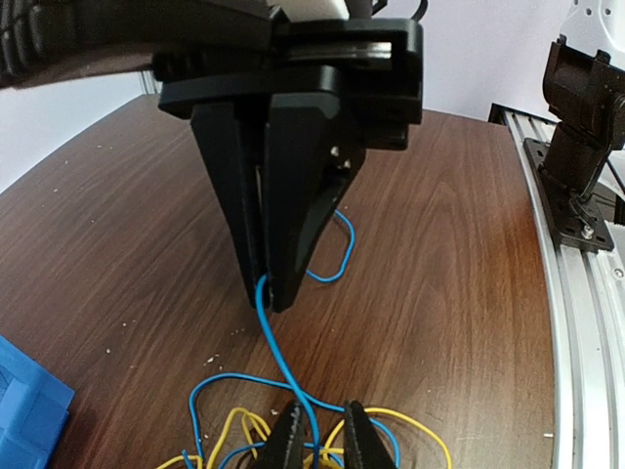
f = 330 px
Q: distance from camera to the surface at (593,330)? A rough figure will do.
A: Approximately 17 centimeters.
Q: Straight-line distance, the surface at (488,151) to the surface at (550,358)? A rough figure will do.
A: Approximately 26 centimeters.
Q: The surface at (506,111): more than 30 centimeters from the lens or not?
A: Yes.
